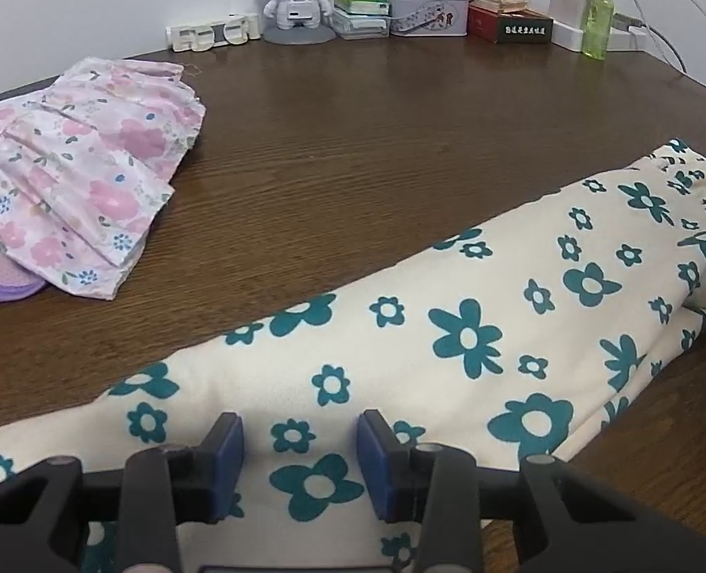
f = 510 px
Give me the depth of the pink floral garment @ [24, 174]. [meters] 0.221
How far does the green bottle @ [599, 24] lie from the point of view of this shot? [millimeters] 555
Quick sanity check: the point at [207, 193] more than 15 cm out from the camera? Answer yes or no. Yes.
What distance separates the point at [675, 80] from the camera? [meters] 0.572
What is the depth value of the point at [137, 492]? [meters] 0.077
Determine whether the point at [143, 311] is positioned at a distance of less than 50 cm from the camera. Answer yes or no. Yes.
